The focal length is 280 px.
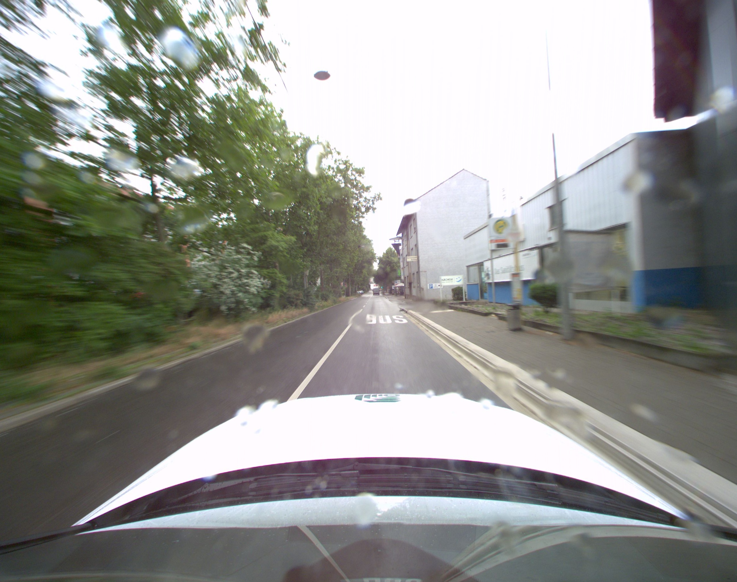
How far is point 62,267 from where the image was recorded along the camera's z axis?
4829mm

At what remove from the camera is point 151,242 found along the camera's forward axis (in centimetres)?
670

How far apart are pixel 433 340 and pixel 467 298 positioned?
15.4 meters

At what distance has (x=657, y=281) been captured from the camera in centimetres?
772

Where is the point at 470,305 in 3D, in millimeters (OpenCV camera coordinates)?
(5619, 950, 16028)

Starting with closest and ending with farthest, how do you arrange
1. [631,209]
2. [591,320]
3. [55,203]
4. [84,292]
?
[55,203], [84,292], [591,320], [631,209]

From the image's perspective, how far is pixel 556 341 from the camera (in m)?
6.04

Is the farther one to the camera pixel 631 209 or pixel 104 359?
pixel 631 209

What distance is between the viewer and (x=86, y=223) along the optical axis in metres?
4.77

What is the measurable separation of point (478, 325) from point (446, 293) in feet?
62.3

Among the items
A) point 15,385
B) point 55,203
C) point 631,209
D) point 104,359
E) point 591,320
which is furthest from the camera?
point 631,209

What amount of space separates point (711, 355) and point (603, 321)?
275 centimetres

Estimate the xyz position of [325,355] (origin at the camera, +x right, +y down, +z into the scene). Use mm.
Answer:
(-1131, 1543, 6530)

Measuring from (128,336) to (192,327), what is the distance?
2.60 meters

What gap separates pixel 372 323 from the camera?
12.7 meters

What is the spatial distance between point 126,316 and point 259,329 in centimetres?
537

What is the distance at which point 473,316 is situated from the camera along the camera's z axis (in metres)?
11.6

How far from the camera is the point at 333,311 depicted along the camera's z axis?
70.9ft

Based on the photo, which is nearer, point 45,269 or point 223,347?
point 45,269

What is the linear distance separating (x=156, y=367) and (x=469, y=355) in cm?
659

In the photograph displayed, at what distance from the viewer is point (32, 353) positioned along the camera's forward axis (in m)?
5.03

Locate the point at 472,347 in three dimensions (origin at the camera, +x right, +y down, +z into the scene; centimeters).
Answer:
(224, 128, 621)

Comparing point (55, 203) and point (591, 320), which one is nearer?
point (55, 203)
